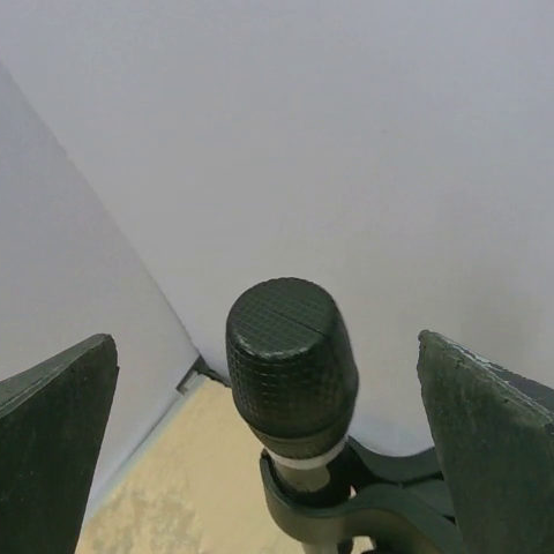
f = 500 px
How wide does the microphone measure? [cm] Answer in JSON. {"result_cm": 4.4}
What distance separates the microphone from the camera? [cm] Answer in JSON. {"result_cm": 15.6}
